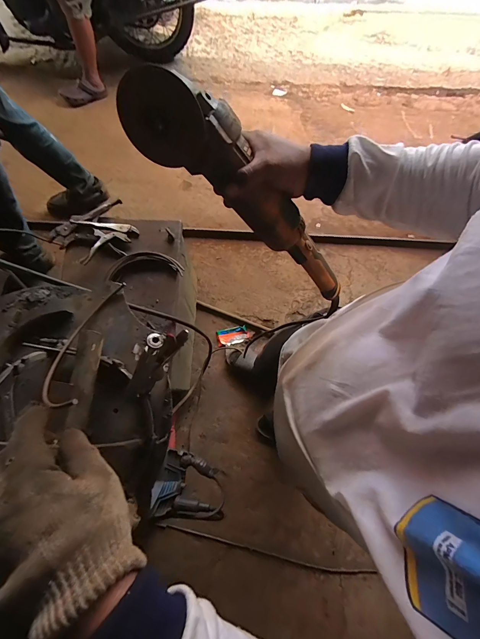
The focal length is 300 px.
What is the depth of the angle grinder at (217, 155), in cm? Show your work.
Edge pixels: (115, 102), (335, 275)
Actual span ≈ 36.6 cm
Apparent span = sqrt((335 - 115)^2 + (275 - 102)^2) = 280 px
Distance = focal length * actual span / apparent span = 300 * 36.6 / 280 = 39.2 cm
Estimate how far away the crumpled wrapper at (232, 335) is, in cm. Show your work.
Edge pixels: (216, 340), (252, 332)
Actual span ≈ 16.3 cm
Apparent span = sqrt((252 - 216)^2 + (340 - 332)^2) = 37 px
Distance = focal length * actual span / apparent span = 300 * 16.3 / 37 = 132.2 cm
